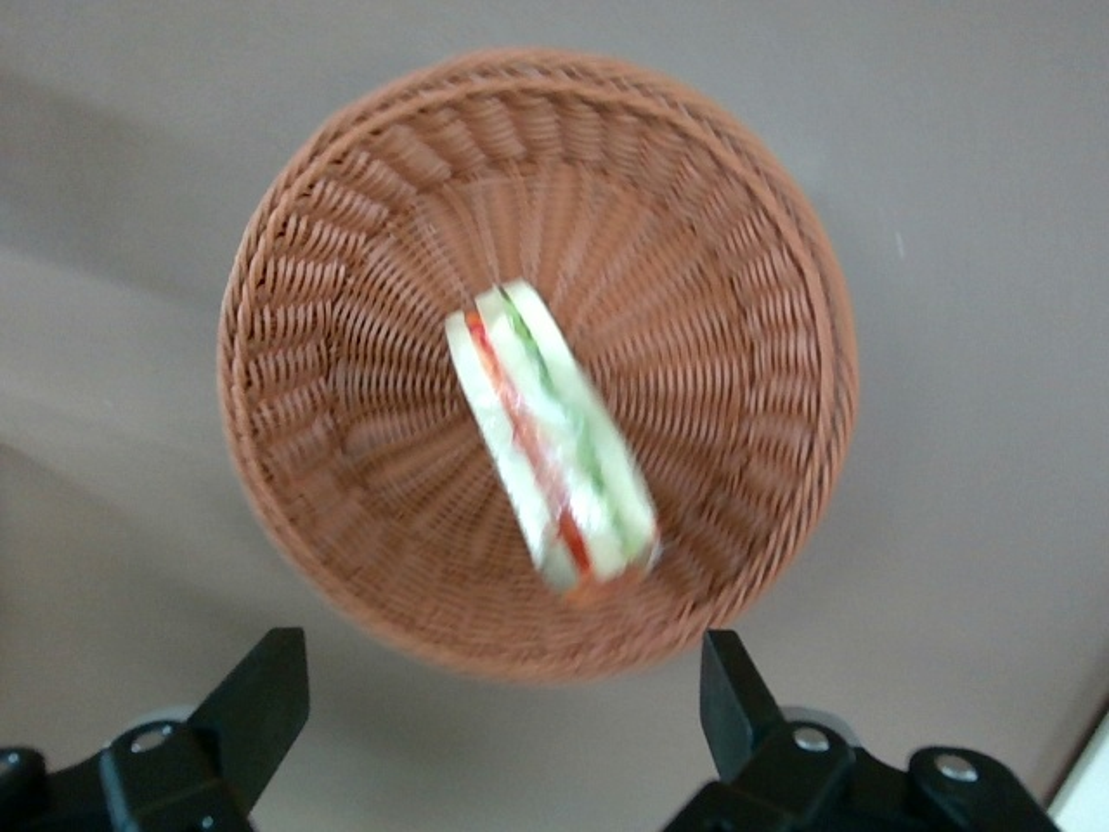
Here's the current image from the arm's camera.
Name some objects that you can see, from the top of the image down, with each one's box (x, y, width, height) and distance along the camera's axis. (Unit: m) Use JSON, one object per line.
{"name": "brown wicker basket", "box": [218, 50, 638, 631], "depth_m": 0.334}
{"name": "wrapped sandwich", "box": [445, 281, 213, 319], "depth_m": 0.255}

